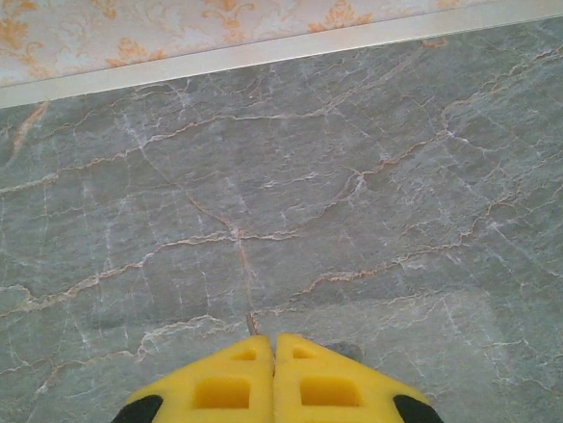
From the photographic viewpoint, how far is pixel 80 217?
20.1cm

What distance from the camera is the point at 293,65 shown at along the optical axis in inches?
8.88

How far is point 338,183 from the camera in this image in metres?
0.192

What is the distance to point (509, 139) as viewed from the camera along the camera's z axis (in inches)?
7.54

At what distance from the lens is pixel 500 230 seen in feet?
0.571

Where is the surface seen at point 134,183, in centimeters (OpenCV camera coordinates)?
(-8.1, -1.5, 20.5)

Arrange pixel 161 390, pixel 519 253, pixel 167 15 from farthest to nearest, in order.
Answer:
pixel 167 15, pixel 519 253, pixel 161 390

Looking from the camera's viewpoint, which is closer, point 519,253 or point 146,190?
point 519,253

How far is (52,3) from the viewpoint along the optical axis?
8.64 inches

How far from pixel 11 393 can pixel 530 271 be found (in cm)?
24.1

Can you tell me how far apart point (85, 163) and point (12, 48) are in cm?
10.5

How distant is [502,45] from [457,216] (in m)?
0.111

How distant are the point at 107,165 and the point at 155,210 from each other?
44 mm

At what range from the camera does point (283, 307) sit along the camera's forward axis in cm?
17.1

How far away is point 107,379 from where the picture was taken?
167mm

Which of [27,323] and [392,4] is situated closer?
[27,323]

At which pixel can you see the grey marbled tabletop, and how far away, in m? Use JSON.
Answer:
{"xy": [369, 158], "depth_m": 0.196}

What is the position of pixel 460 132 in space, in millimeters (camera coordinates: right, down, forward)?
(93, -41, 196)
